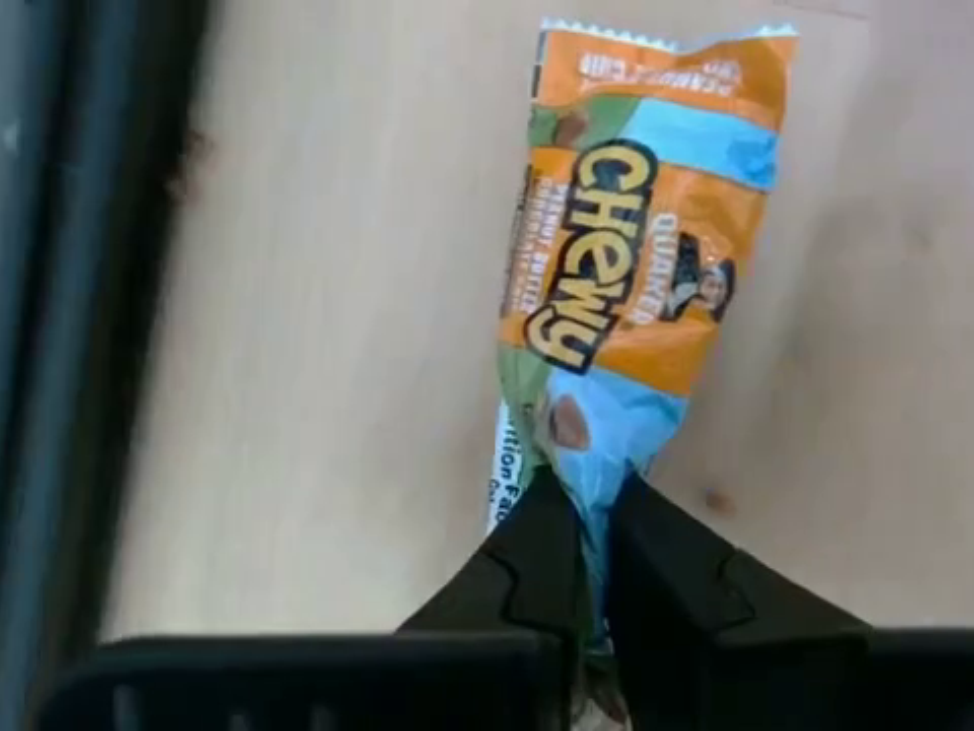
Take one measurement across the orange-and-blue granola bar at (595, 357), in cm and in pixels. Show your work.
Real size ≈ 3.0 cm
Opposite edges: (498, 343), (700, 373)
Size in the image = √((700 − 498)² + (373 − 343)²) = 204 px
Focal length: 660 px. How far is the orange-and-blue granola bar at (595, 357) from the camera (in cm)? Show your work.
Distance = focal length × real size / size in the image = 660 × 3.0 / 204 = 9.7 cm
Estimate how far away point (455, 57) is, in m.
0.10
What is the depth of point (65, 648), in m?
0.13
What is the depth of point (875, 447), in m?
0.10
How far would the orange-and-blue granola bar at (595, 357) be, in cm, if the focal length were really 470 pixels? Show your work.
Distance = focal length × real size / size in the image = 470 × 3.0 / 204 = 6.9 cm
